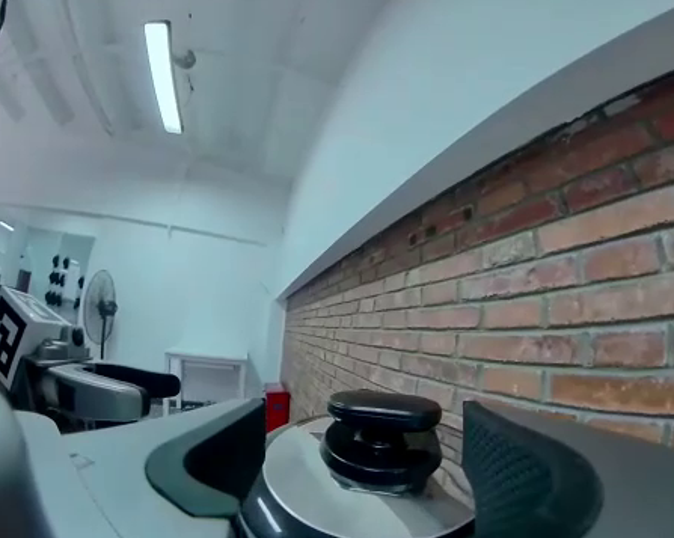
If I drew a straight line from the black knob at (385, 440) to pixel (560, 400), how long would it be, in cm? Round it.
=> 29
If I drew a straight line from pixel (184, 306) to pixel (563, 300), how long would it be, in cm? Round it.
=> 307
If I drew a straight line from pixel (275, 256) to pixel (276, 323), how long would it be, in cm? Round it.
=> 85
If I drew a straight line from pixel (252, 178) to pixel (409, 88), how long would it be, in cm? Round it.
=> 297
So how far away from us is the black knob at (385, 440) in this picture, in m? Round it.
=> 0.15
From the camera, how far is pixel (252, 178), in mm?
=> 3059
